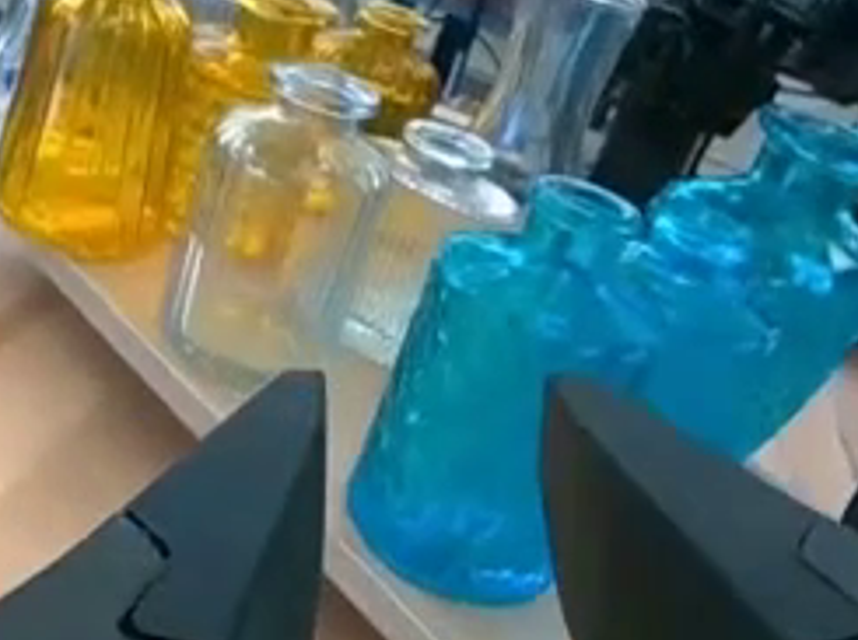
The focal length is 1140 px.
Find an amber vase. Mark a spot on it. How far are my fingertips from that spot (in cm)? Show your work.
Where the fingertips would meet: at (452, 424), depth ≈ 11.0 cm
Amber vase: at (78, 176), depth ≈ 40.0 cm
Forward = object depth - fingertip depth = 40.0 - 11.0 = 29.0 cm
Right of the fingertips ≈ -10.5 cm
Down from the fingertips ≈ -3.7 cm
Distance = √(forward² + right² + down²) = √(29.0² + (-10.5)² + (-3.7)²) = 31.1 cm
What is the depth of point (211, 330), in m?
0.364
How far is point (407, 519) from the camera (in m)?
0.308
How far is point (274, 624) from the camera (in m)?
0.071
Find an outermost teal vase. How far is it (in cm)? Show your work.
Location: (523, 320)
Opposite edges: (428, 590), (590, 187)
Apparent size = √((590 - 428)² + (590 - 187)²) = 434 px
Actual size ≈ 11.6 cm
Distance = focal length × actual size / apparent size = 1140 × 11.6 / 434 = 30.5 cm
